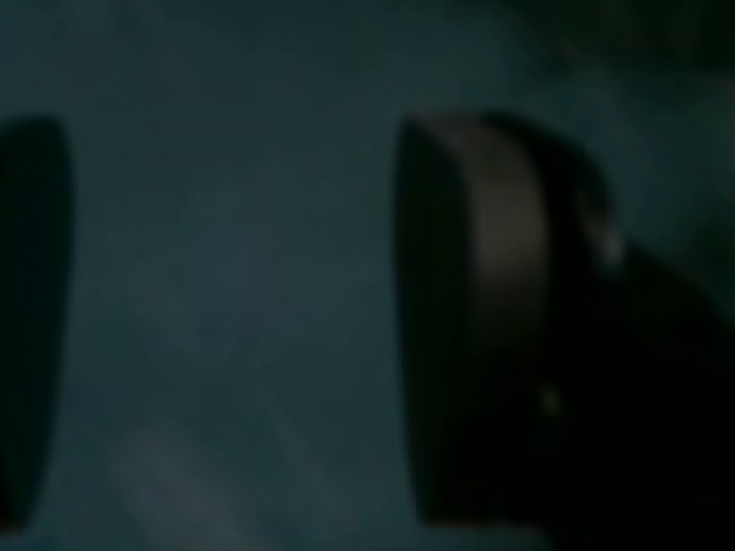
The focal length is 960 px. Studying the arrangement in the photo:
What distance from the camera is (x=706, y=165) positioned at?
180 millimetres

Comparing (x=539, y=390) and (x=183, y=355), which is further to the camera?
(x=183, y=355)

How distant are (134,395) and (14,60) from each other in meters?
0.07

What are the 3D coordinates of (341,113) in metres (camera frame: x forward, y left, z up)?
(0.186, 0.006, 0.032)

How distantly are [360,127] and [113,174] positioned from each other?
0.05 m

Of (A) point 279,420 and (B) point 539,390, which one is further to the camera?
(A) point 279,420

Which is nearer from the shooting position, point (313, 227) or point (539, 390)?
point (539, 390)

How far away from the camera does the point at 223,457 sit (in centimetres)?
18.9

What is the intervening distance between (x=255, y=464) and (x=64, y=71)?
0.09 meters

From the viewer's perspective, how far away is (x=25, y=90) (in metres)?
0.19

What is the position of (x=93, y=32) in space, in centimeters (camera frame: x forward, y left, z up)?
(19.1, 5.6, 5.0)

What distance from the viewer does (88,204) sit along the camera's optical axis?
0.19m

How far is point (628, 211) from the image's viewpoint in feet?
0.59

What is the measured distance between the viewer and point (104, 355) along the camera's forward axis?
0.626 feet

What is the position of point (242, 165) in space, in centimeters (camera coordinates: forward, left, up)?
(18.8, 2.5, 2.2)

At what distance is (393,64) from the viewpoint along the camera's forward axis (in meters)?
0.19

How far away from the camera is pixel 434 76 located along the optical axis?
7.27 inches

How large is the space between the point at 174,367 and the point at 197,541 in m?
0.04

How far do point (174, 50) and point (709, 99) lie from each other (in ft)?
0.33

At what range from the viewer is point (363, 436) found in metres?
0.19

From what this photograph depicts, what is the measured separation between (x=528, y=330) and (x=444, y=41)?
0.12 m
